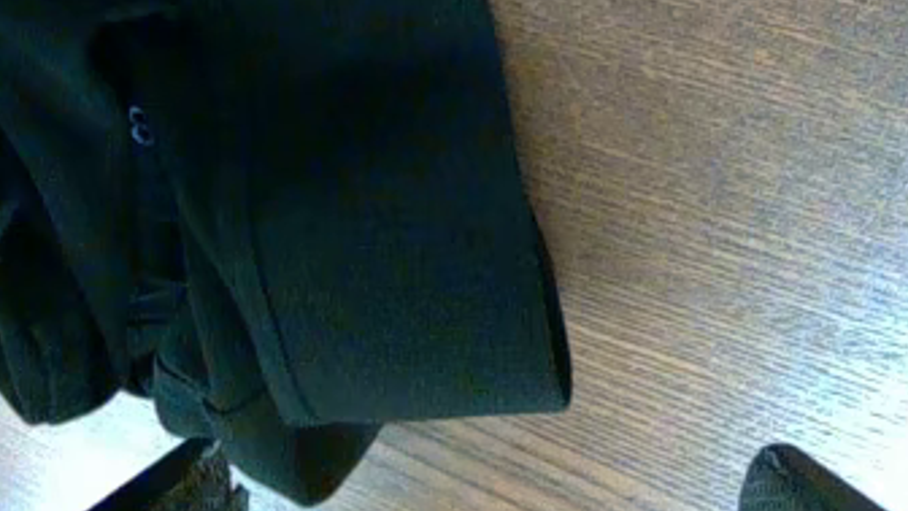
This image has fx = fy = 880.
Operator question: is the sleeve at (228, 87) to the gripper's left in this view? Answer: yep
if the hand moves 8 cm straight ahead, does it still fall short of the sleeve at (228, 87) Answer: yep
